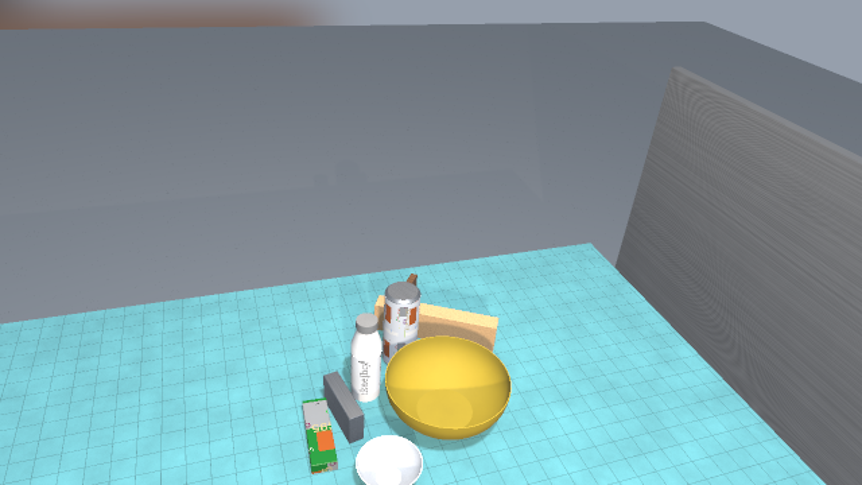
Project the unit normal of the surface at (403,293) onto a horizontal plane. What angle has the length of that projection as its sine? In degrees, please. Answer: 1 deg
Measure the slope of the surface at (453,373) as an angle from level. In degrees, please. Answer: 38 deg
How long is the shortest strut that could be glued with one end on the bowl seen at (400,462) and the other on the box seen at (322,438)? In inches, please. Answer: 1 in
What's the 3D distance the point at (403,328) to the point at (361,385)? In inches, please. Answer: 4 in
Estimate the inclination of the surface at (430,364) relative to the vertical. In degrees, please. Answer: 43 deg
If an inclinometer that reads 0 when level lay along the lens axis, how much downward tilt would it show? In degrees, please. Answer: 33 deg
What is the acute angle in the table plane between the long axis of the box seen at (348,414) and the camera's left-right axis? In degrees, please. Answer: 60 deg
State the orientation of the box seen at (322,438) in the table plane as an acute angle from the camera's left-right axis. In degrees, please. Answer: 74 deg
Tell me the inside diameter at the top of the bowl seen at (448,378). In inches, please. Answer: 7 in
